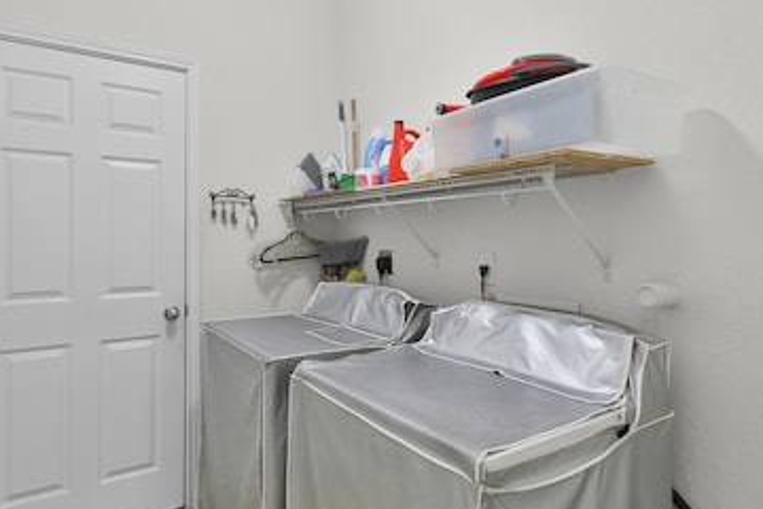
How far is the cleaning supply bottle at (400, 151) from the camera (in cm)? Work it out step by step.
Edge pixels: (401, 120), (393, 183)
Real span ≈ 25.3 cm
Apparent span = √((401 − 393)² + (183 − 120)²) = 64 px
Focal length ≈ 490 px
Depth = focal length × real span / apparent span = 490 × 25.3 / 64 = 193.7 cm
